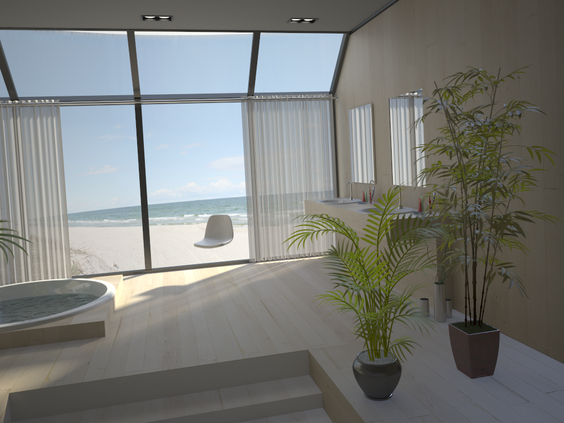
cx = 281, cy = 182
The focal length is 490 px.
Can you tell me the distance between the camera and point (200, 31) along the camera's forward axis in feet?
17.5

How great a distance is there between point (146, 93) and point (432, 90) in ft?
42.9

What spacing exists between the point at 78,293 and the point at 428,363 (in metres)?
3.64

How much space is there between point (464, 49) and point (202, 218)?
44.0 ft

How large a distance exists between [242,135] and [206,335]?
42.4 ft

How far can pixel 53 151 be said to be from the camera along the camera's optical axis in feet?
18.3

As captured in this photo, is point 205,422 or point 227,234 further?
point 227,234

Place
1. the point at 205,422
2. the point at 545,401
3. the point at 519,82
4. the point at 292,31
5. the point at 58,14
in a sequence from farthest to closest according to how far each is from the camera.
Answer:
the point at 292,31, the point at 58,14, the point at 519,82, the point at 205,422, the point at 545,401

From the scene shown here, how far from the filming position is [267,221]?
6.13m

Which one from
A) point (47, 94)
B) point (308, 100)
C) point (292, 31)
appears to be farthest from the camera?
point (47, 94)

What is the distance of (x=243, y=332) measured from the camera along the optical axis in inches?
145

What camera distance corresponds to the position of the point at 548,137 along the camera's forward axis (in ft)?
9.49

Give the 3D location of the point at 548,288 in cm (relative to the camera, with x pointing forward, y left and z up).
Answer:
(296, -162, -65)

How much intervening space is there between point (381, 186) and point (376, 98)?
0.93 m

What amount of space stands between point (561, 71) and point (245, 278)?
12.2 ft

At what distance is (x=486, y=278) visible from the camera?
264 cm

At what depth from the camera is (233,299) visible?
15.1ft

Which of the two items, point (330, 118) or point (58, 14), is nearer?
point (58, 14)

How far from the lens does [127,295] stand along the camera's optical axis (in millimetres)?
4934

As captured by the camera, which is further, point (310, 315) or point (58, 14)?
point (58, 14)

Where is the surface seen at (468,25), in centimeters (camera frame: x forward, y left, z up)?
(357, -136, 115)

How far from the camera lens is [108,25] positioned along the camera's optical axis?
196 inches

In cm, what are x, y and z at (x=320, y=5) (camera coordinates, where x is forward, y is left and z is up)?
(471, -38, 170)
